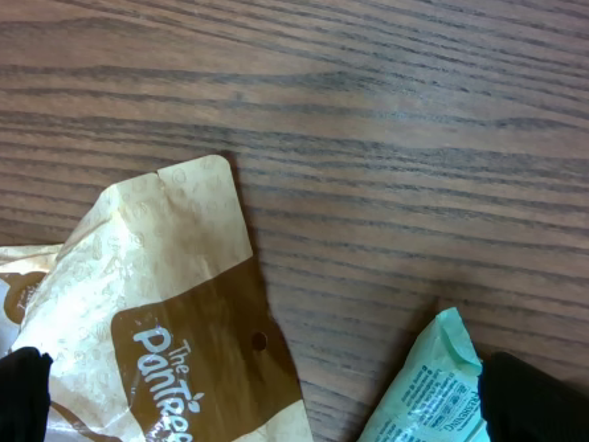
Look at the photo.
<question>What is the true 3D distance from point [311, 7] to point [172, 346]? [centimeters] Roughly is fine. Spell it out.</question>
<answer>fourteen centimetres</answer>
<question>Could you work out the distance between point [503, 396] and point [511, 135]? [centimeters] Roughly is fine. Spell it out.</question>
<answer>eleven centimetres</answer>
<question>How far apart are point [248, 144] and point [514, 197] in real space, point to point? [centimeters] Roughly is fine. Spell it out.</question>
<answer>eleven centimetres</answer>
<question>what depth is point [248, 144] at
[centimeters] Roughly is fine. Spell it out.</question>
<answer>seventeen centimetres</answer>
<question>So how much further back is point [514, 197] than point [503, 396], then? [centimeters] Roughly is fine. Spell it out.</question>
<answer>eight centimetres</answer>
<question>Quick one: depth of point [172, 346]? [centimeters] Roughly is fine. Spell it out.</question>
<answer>fifteen centimetres</answer>
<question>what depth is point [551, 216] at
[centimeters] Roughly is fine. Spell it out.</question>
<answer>seventeen centimetres</answer>
